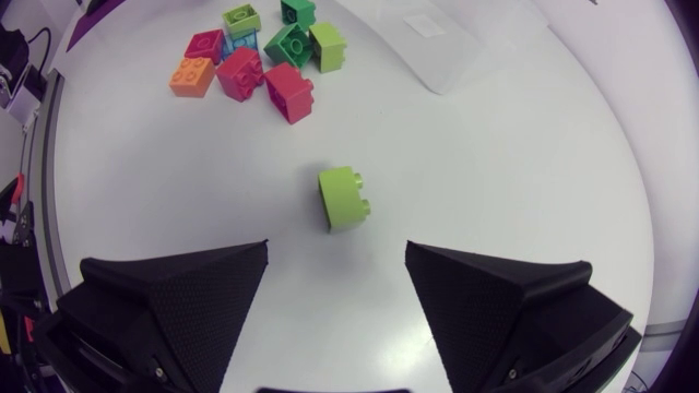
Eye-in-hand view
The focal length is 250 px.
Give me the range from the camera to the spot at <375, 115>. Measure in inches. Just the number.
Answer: 7.4
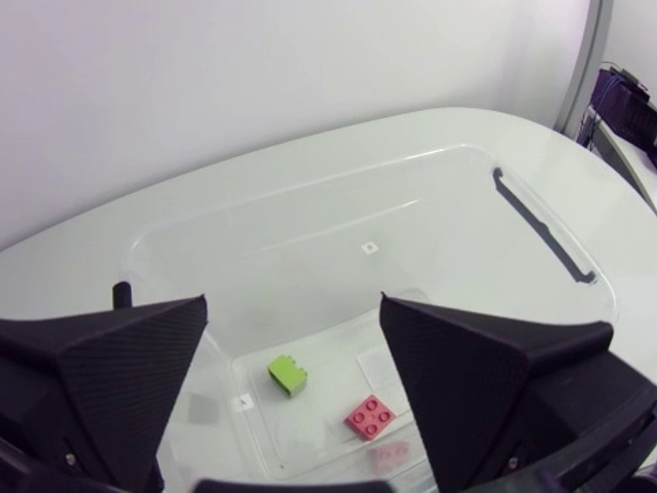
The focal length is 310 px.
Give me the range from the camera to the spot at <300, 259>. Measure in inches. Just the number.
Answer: 8.9
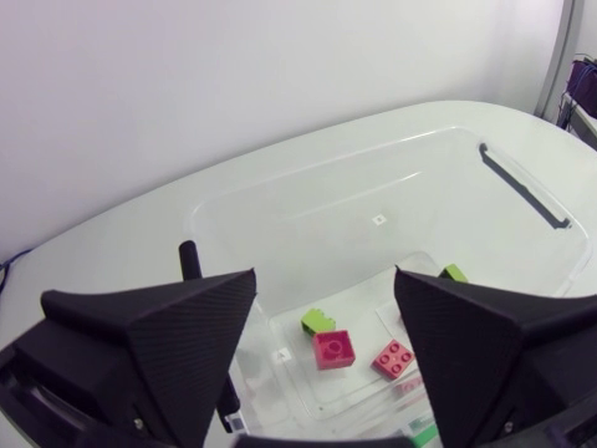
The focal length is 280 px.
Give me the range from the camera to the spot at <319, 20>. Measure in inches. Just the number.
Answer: 16.1
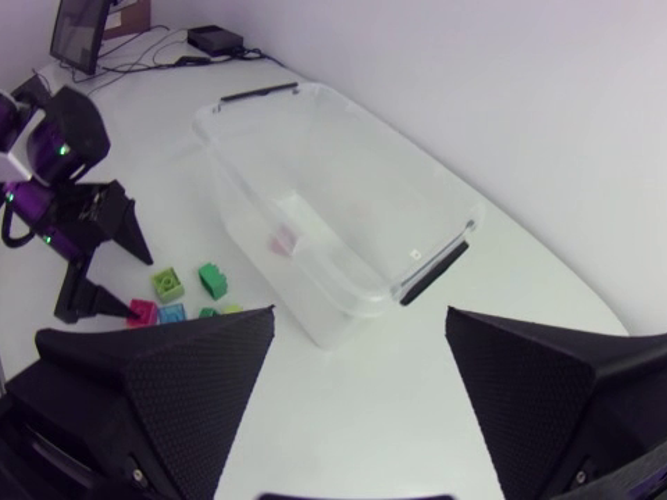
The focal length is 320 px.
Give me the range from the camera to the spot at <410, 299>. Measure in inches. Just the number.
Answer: 9.0
